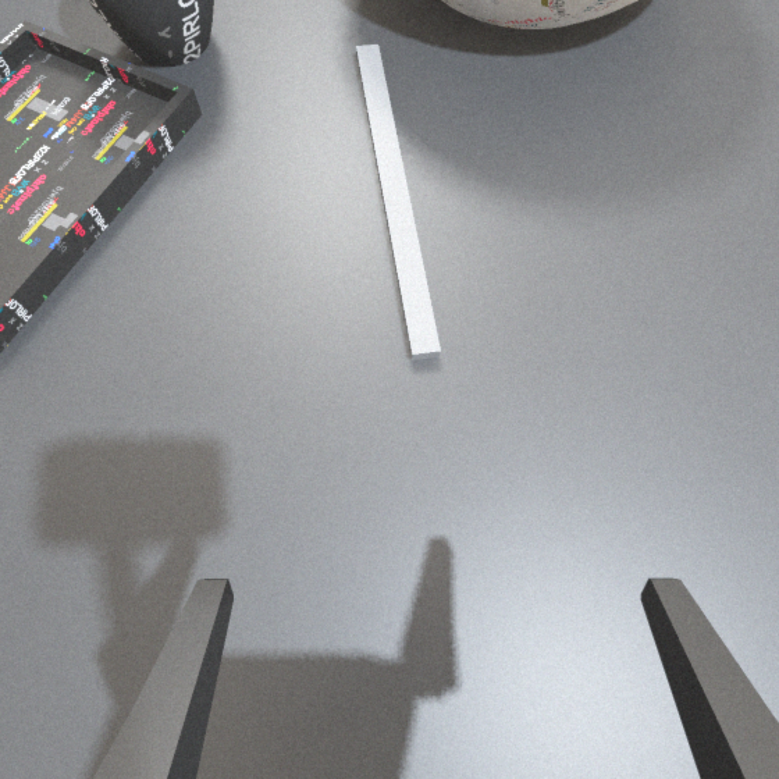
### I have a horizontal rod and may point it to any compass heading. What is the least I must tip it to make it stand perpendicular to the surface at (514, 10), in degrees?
37°.

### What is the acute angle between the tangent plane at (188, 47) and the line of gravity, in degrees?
21°.

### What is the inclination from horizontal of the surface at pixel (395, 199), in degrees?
0°.

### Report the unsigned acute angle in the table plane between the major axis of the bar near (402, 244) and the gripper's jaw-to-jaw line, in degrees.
81°.

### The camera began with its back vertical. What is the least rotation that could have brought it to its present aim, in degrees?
68°.

